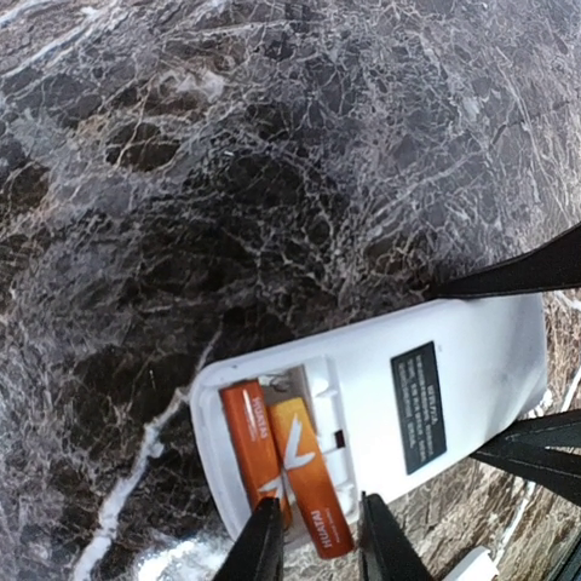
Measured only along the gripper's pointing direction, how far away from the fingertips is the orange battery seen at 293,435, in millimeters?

10 mm forward.

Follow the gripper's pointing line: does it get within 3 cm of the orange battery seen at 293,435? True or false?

True.

